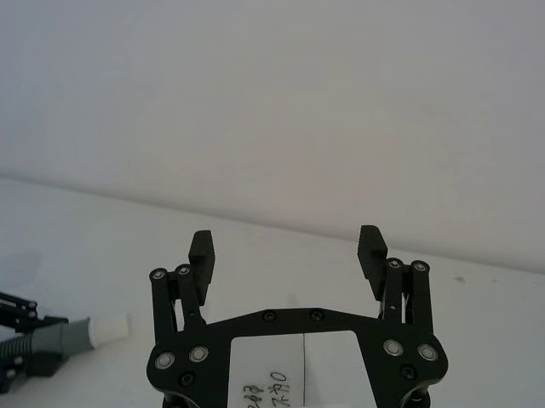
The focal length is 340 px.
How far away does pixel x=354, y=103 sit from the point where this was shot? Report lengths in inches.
14.5 in

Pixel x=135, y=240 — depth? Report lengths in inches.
17.1 in

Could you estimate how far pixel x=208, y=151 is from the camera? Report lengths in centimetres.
44.9 cm

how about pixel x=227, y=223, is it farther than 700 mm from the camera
No

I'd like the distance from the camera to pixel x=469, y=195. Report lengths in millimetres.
392 mm

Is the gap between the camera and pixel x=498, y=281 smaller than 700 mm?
Yes

